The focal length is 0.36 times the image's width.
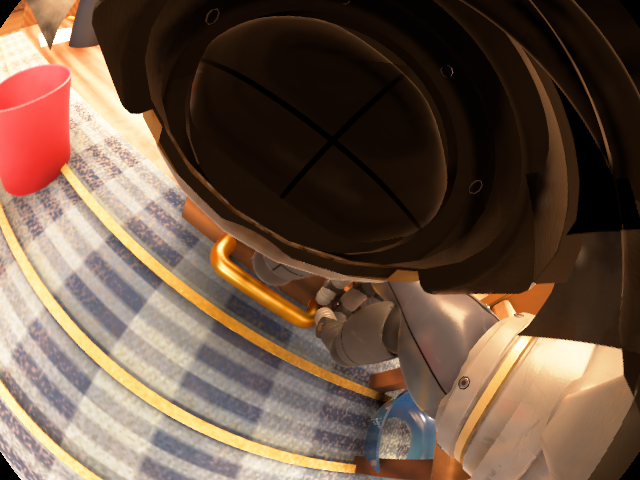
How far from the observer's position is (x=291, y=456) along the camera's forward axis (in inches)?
5.11

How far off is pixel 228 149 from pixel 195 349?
0.578 ft

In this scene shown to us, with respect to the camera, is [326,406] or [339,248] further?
[326,406]

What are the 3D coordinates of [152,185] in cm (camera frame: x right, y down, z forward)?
(-18.0, -5.9, 19.9)

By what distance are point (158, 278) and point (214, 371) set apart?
0.293 feet

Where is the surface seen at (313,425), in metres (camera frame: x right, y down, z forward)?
(-0.006, 0.169, 0.163)

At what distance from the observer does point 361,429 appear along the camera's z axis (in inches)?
7.21

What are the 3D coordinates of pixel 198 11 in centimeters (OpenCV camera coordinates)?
(-1.9, -3.7, 2.0)

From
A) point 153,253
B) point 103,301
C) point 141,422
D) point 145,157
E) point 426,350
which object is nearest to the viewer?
point 426,350

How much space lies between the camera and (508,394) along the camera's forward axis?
3.4 centimetres

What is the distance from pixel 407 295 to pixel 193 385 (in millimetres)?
162

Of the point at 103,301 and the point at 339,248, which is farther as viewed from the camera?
the point at 103,301

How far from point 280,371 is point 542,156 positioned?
217 millimetres

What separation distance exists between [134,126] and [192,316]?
28.3 cm

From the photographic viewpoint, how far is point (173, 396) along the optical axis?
0.382 feet

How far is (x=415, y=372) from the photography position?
6.6 cm

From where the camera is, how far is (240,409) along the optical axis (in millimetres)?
140

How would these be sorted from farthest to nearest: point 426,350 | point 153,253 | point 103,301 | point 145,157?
point 145,157, point 153,253, point 103,301, point 426,350

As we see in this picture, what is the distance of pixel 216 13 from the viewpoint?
2.4cm

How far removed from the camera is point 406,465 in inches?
4.55

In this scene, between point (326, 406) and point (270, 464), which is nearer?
point (270, 464)

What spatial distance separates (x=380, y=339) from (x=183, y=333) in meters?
0.150

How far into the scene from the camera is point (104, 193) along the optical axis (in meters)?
0.155
